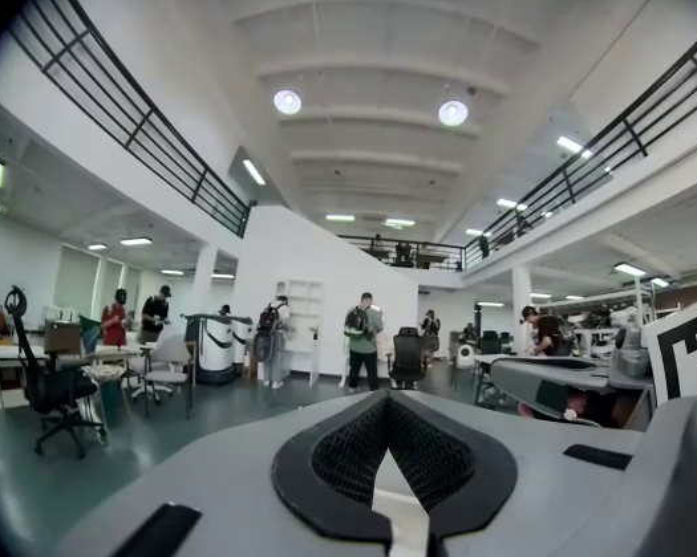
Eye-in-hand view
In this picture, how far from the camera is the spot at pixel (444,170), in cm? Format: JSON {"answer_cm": 521.6}
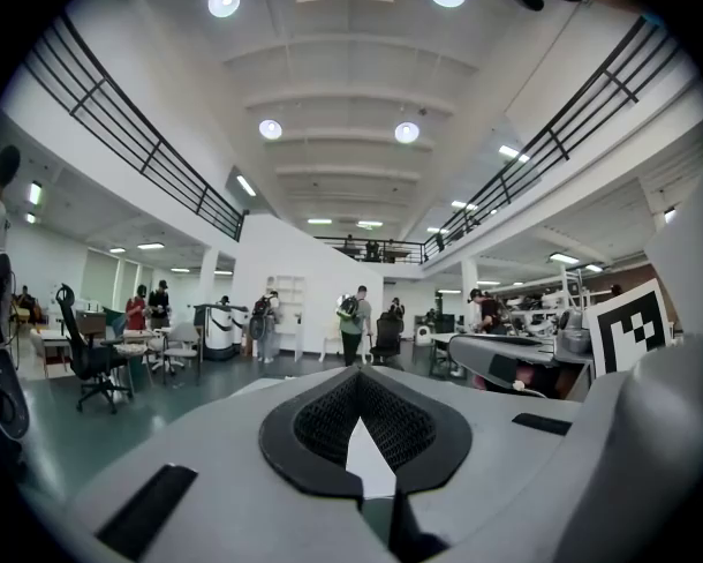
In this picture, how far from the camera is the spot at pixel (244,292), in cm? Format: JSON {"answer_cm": 383.7}
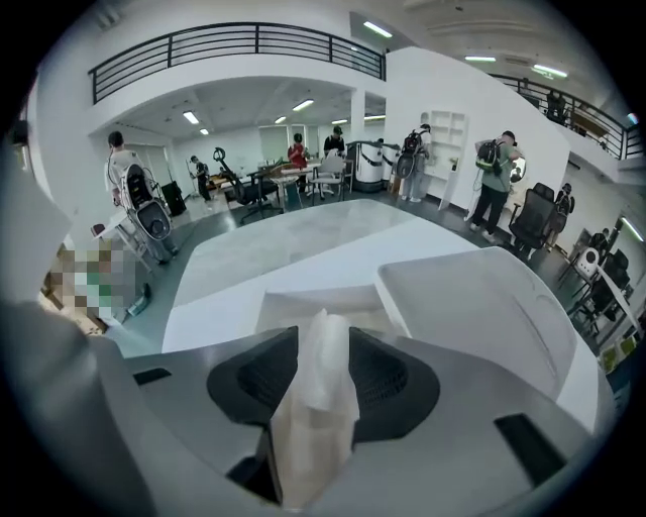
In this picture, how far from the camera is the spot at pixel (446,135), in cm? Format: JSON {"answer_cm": 192.7}
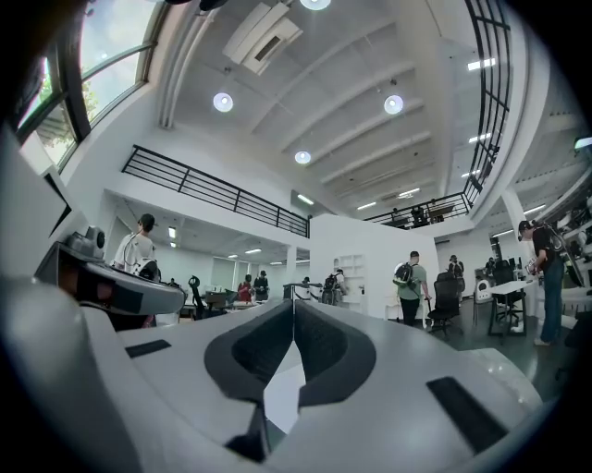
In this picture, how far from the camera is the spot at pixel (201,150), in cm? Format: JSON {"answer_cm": 305.4}
